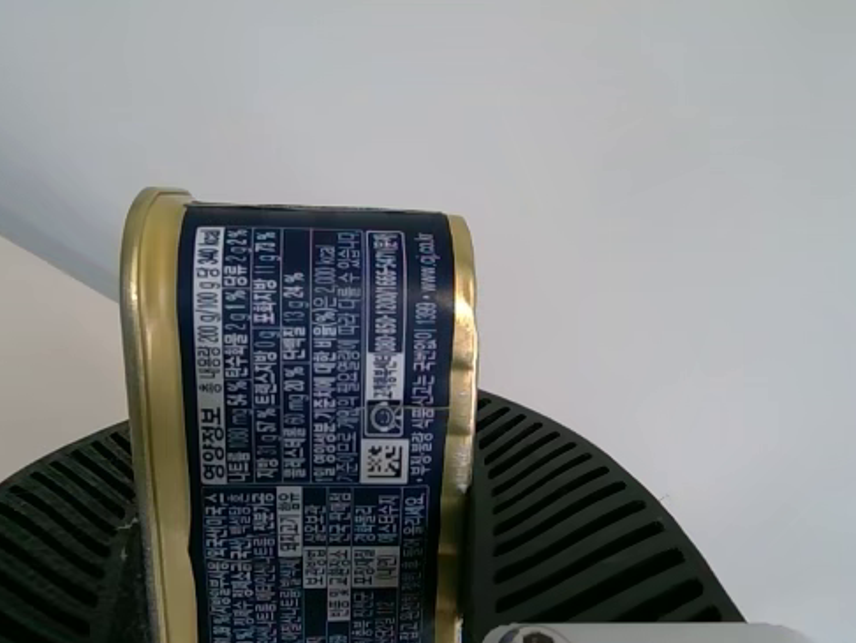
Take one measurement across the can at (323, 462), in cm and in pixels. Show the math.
True size ≈ 4.8 cm
Opposite edges: (134, 471), (470, 456)
Size in pixels = √((470 - 134)² + (471 - 456)²) = 336 px
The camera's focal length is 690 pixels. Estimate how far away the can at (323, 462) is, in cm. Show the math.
Depth = focal length × true size / size in pixels = 690 × 4.8 / 336 = 9.9 cm
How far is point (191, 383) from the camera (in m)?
0.094
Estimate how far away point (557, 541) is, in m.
0.093
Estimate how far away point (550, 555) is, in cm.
9.2
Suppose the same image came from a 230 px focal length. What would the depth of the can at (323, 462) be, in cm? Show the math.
Depth = focal length × true size / size in pixels = 230 × 4.8 / 336 = 3.3 cm
